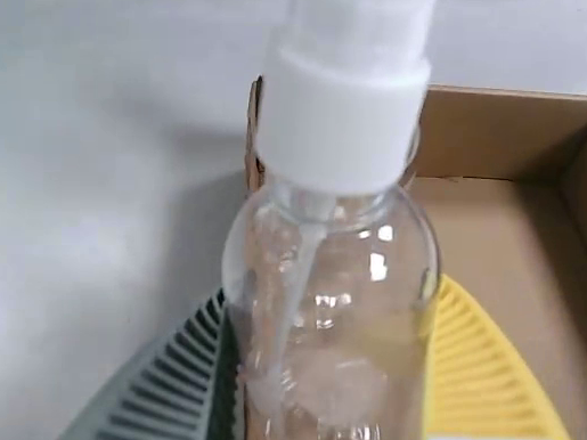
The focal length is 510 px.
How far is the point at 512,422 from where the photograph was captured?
0.083 meters

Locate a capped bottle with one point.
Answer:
(328, 266)

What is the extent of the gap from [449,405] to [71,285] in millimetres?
157

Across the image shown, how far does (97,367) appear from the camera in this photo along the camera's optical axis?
0.179 meters

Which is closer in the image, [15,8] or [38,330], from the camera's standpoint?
[38,330]

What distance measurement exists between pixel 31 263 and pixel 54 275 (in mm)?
11

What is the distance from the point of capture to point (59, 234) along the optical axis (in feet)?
0.703

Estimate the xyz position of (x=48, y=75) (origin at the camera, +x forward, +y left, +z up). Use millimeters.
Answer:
(277, 129, 76)

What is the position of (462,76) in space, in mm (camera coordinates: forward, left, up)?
(302, -101, 85)

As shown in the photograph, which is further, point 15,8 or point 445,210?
point 15,8

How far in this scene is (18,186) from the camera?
0.229 metres

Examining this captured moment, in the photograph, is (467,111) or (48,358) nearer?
(48,358)

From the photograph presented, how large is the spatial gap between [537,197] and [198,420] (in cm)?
21.4

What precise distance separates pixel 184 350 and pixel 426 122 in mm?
164

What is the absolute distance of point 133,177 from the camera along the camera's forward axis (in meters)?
0.236

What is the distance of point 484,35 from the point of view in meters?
0.333

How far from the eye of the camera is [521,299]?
209mm

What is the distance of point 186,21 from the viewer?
1.041ft
